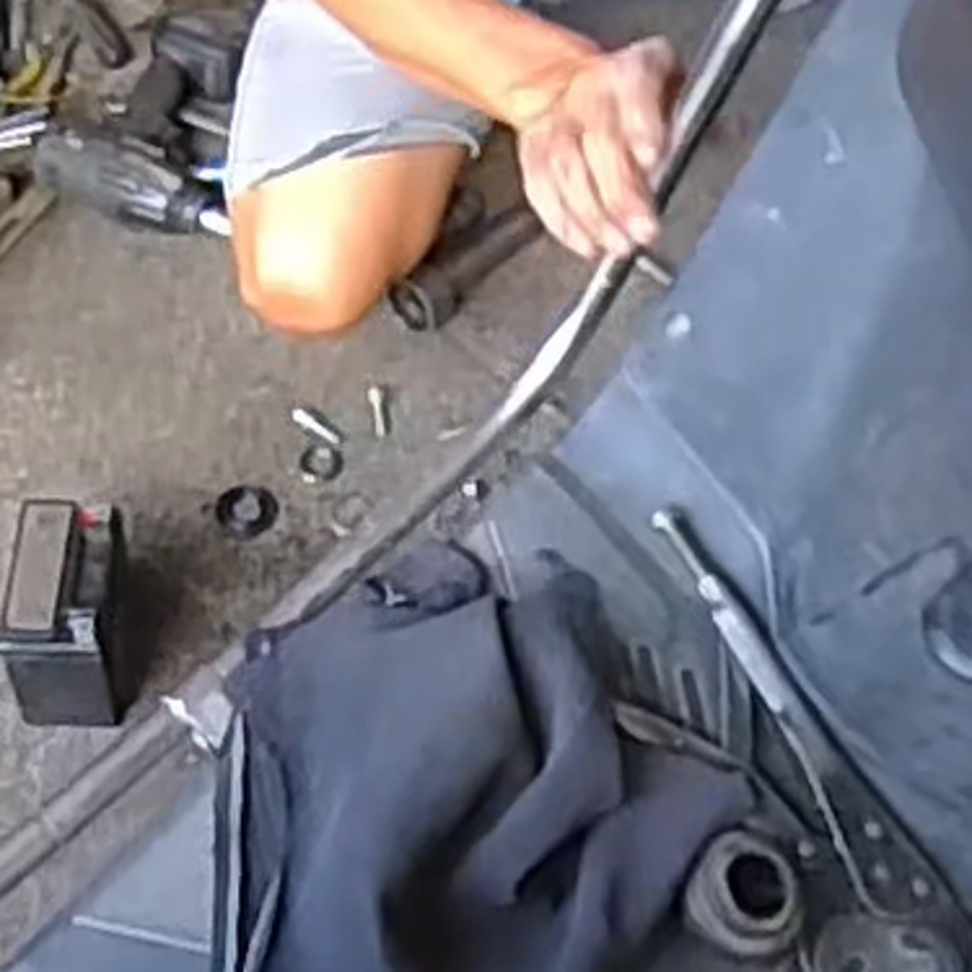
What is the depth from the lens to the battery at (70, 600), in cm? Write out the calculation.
Opposite edges: (60, 498), (62, 728)
Physical size across the line of sight ≈ 16.1 cm
Size in pixels = sqrt((62 - 60)^2 + (728 - 498)^2) = 230 px
Focal length ≈ 1690 px
Distance = focal length * physical size / size in pixels = 1690 * 16.1 / 230 = 118.3 cm
